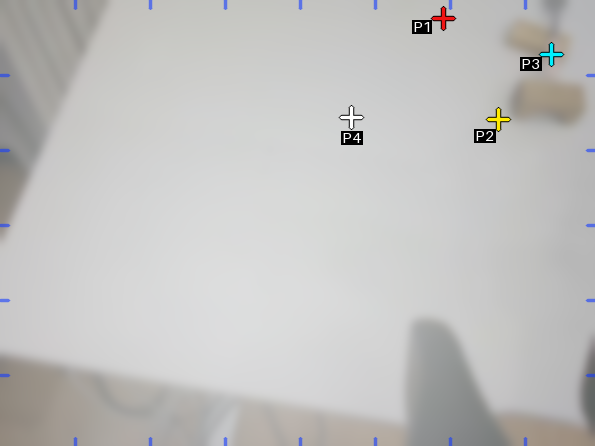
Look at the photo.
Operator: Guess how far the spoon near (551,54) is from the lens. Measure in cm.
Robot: 60.7
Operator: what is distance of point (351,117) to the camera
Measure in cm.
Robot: 58.5
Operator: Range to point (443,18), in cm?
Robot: 64.6
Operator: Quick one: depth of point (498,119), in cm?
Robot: 58.4
